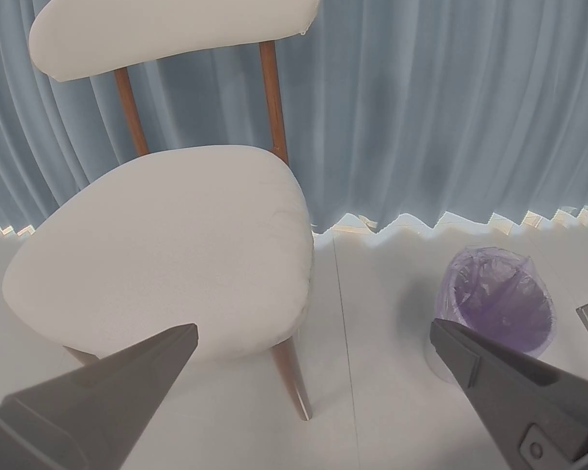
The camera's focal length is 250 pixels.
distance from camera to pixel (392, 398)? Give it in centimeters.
~48.4 centimeters
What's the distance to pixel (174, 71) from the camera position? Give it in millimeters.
~470 millimeters
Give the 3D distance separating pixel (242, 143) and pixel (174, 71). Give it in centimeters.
~23.7 centimeters
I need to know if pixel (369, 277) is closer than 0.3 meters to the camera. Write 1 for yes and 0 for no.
0
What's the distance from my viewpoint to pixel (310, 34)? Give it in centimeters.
~41.6 centimeters
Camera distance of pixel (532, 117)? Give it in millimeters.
~499 millimeters
